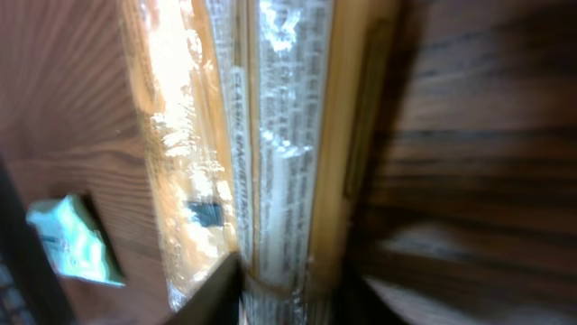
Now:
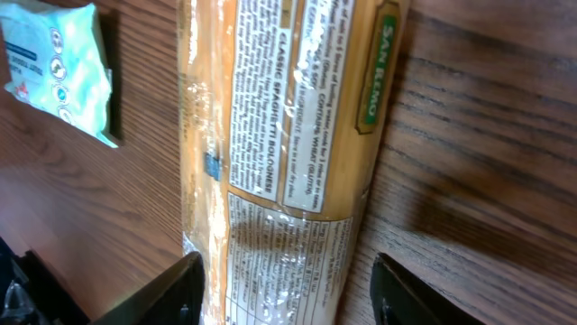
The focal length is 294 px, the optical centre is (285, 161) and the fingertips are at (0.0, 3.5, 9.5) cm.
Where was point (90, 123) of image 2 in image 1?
[99, 273]
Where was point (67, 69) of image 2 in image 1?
[70, 242]
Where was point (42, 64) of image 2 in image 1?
[58, 243]
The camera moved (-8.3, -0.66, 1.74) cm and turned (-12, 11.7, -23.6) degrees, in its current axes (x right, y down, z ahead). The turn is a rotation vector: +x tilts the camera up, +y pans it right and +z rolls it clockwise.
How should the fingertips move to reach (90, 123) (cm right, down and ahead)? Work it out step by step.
Match in image 1: (99, 273)
Lens distortion: small
With the camera's turn undone = (99, 273) rotated by (12, -11.7, 23.6) degrees = (-13, 115)
Shift in x = -13 - 90 = -103 px
Pixels from centre = -13 - 285 = -298 px
Depth = (focal length * move right - pixels from centre * move ahead) / shift = (294 * (-8.3) - (-298) * 1.74) / (-103) = (-2440.2 - (-518.52)) / (-103) = -1921.68 / (-103) = 18.7 cm
Right of the camera ≈ -12.6 cm
Down from the camera ≈ -2.4 cm
Offset = (right, down, depth) - fingertips = (-12.6, -2.4, 18.7) - (0.0, 3.5, 9.5) = (-12.6, -5.9, 9.2) cm
Would closing now pinch that exact spot? no
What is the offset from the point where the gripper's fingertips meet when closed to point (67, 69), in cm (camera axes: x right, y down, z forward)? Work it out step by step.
Match in image 1: (70, 242)
Lens distortion: small
With the camera's turn undone = (70, 242) rotated by (12, -11.7, 23.6) degrees = (-43, 66)
Shift in x = -43 - 67 = -110 px
Pixels from centre = -43 - 285 = -328 px
Depth = (focal length * move right - pixels from centre * move ahead) / shift = (294 * (-8.3) - (-328) * 1.74) / (-110) = (-2440.2 - (-570.72)) / (-110) = -1869.48 / (-110) = 17.0 cm
Right of the camera ≈ -12.8 cm
Down from the camera ≈ -5.4 cm
Offset = (right, down, depth) - fingertips = (-12.8, -5.4, 17.0) - (0.0, 3.5, 9.5) = (-12.8, -8.9, 7.5) cm
Would closing now pinch that exact spot? no
